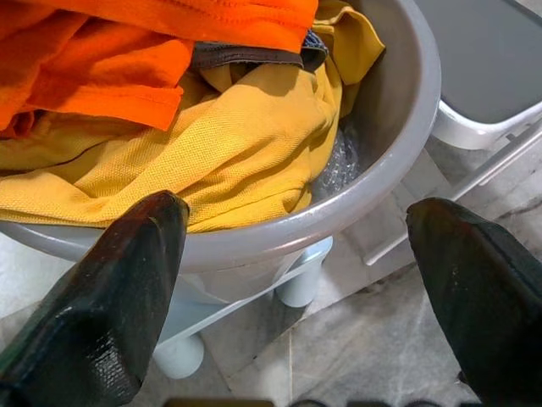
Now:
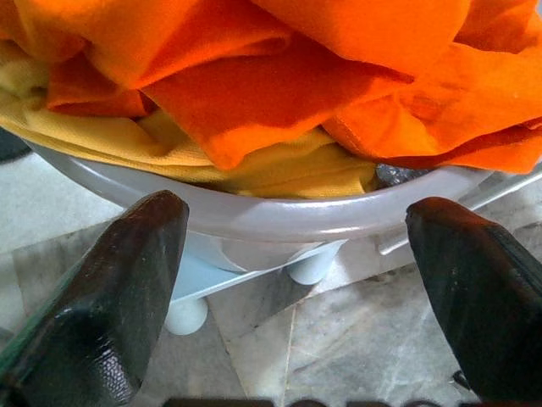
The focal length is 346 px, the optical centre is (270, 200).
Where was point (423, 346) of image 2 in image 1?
[424, 350]
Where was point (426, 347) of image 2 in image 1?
[426, 351]
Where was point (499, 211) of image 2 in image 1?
[473, 205]
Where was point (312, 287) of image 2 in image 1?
[304, 308]
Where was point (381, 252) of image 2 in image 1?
[367, 263]
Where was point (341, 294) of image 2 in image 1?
[334, 311]
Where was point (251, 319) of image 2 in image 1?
[249, 350]
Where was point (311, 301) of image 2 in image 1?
[305, 323]
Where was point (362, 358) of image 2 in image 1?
[364, 372]
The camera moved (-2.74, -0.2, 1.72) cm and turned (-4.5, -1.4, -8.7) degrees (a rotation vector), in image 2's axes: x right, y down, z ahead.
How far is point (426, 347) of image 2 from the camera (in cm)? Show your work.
In image 1: (426, 351)
Lens distortion: small
Corrected for the turn = (426, 351) rotated by (4.5, 1.4, 8.7) degrees = (409, 343)
Shift in x = 409 − 426 = -17 px
Pixels from centre = 409 − 270 = 139 px
Depth = (focal length × move right − pixels from centre × move ahead) / shift = (346 × (-2.74) − 139 × 1.72) / (-17) = (-948.04 − 239.08) / (-17) = -1187.12 / (-17) = 69.8 cm
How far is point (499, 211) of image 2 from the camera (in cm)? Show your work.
In image 1: (473, 205)
Lens distortion: small
Corrected for the turn = (473, 205) rotated by (4.5, 1.4, 8.7) degrees = (483, 210)
Shift in x = 483 − 499 = -16 px
Pixels from centre = 483 − 270 = 213 px
Depth = (focal length × move right − pixels from centre × move ahead) / shift = (346 × (-2.74) − 213 × 1.72) / (-16) = (-948.04 − 366.36) / (-16) = -1314.4 / (-16) = 82.2 cm
